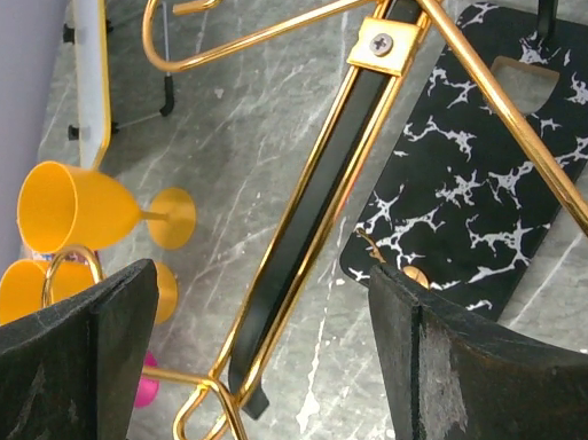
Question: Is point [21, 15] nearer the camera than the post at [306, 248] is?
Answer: No.

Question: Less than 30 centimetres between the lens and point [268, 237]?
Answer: No.

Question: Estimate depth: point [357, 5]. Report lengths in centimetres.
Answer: 14.5 centimetres.

